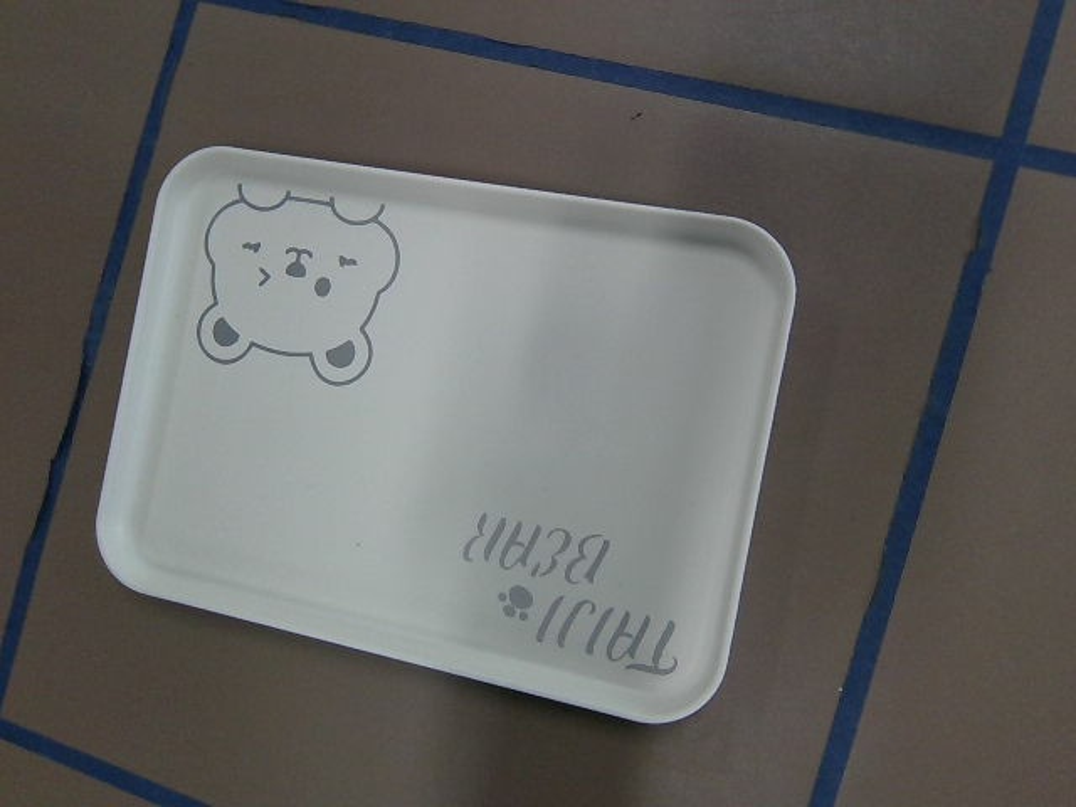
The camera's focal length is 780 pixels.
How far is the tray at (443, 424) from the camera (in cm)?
37.5
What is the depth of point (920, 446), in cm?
33.1
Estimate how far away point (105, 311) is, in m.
0.402
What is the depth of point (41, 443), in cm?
40.6
